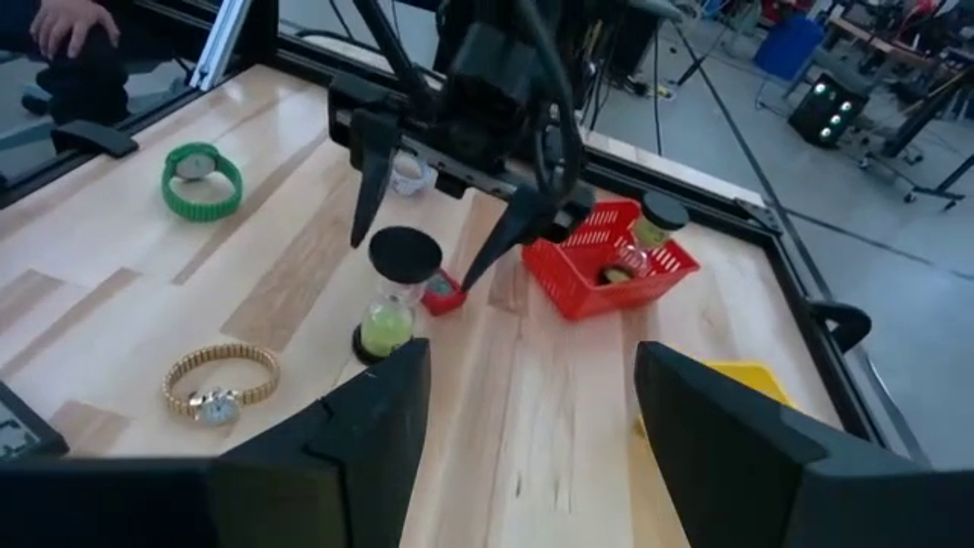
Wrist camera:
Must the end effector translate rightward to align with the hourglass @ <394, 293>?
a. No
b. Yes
a. No
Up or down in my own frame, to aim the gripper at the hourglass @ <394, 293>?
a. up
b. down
b. down
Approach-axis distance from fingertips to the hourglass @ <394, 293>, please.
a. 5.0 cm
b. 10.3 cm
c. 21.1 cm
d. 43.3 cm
c. 21.1 cm
